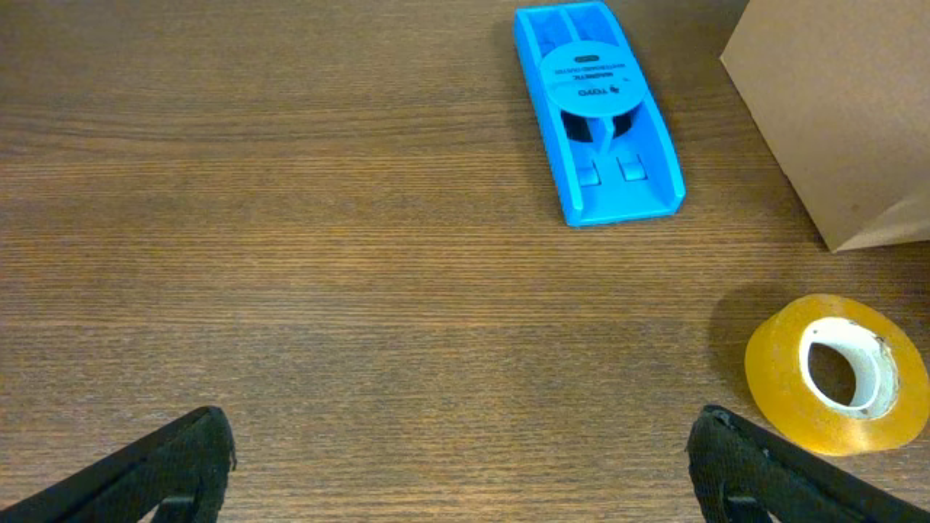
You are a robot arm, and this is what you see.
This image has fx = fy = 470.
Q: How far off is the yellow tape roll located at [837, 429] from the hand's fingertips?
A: The separation between the fingertips and the yellow tape roll located at [837, 429] measures 14.4 centimetres.
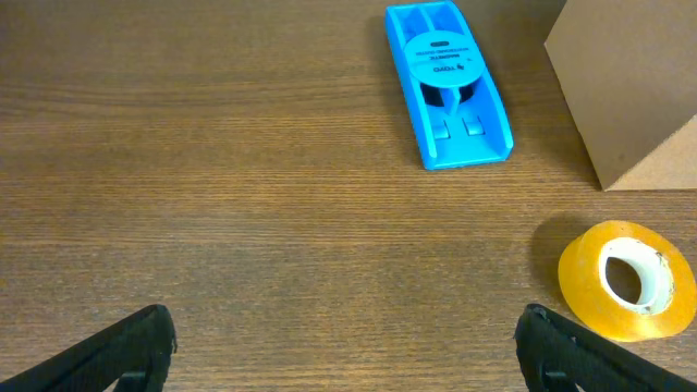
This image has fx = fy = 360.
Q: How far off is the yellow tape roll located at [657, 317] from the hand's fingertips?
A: The separation between the fingertips and the yellow tape roll located at [657, 317] measures 15.6 centimetres.
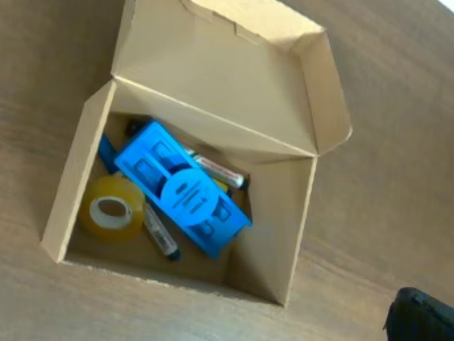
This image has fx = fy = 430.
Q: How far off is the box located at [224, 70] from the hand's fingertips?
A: The separation between the fingertips and the box located at [224, 70] measures 30.0 centimetres.
